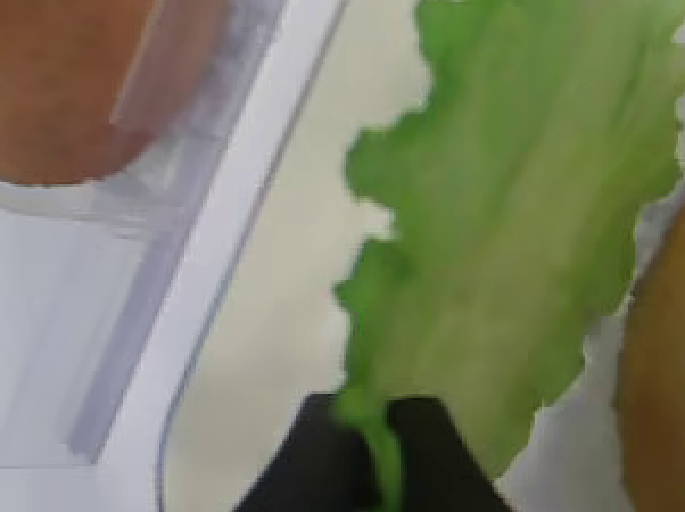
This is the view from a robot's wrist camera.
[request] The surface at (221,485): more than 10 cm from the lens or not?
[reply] yes
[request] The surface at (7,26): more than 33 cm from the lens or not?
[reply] no
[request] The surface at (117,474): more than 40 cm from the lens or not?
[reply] no
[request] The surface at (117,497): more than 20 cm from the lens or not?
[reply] yes
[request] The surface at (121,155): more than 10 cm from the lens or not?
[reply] yes
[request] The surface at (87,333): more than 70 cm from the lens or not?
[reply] no
